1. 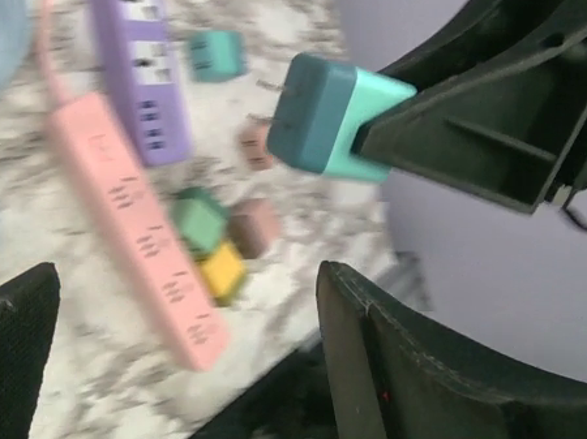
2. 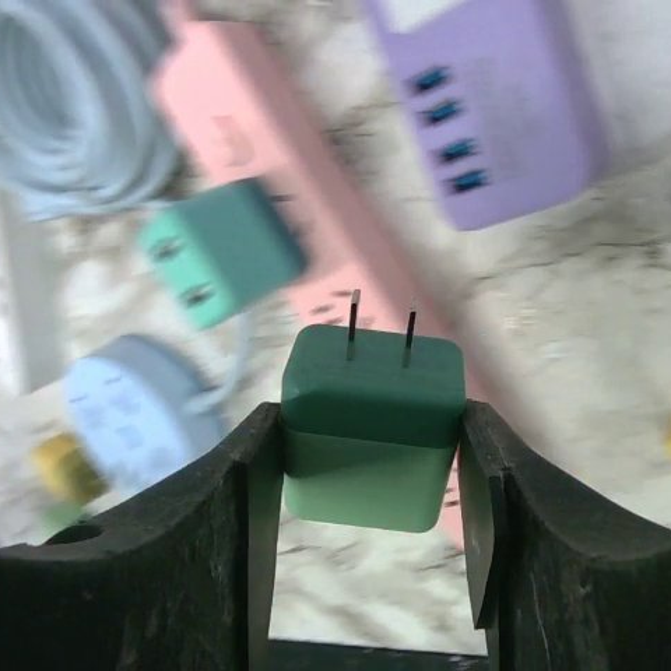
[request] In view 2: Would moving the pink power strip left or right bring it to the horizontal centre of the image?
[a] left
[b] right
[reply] [b] right
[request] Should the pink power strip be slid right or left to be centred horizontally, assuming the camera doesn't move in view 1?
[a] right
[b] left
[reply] [a] right
